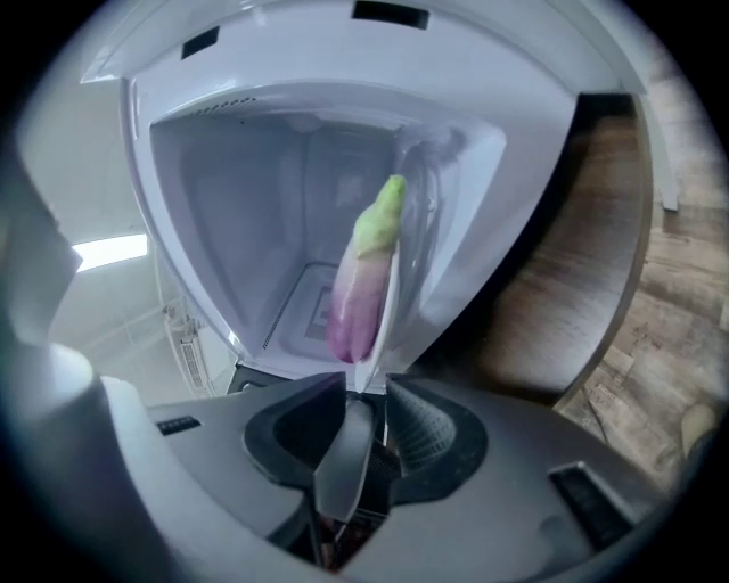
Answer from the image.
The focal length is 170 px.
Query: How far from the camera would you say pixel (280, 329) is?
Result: 26.0 cm
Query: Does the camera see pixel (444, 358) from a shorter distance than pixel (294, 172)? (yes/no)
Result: yes
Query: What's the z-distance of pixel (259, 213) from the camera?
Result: 17.9 cm
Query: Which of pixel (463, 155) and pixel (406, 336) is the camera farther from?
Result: pixel (406, 336)
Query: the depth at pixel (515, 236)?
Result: 6.7 cm
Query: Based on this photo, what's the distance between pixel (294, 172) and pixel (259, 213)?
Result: 11.4 cm
